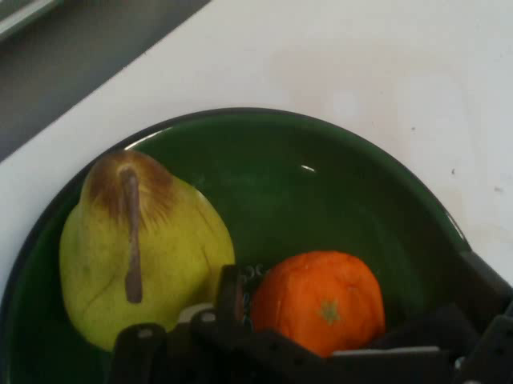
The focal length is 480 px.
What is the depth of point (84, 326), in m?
0.186
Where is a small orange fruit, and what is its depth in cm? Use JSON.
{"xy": [320, 302], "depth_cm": 20.1}
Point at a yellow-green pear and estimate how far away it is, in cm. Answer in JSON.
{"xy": [144, 248], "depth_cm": 16.9}
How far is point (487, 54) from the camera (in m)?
0.346
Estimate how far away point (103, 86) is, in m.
0.286
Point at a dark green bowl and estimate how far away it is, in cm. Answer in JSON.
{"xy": [353, 184], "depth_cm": 27.1}
